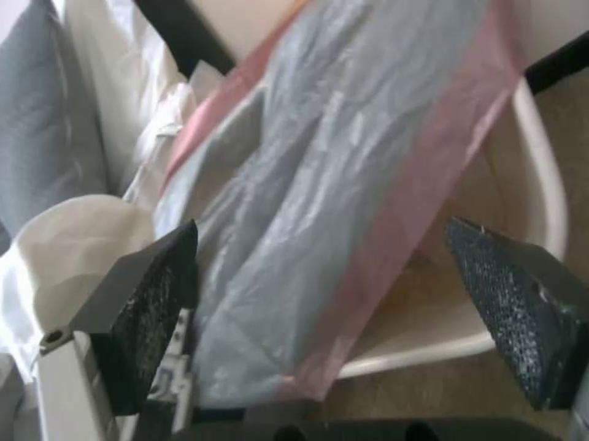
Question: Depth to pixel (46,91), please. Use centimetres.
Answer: roughly 53.9 centimetres

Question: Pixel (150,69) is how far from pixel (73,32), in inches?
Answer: roughly 5.5 inches

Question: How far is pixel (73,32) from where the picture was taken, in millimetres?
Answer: roughly 574 millimetres

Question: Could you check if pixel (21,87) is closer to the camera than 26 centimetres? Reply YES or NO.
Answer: NO

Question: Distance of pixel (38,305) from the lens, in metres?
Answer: roughly 0.320 metres

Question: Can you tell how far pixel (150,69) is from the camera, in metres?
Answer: roughly 0.621 metres

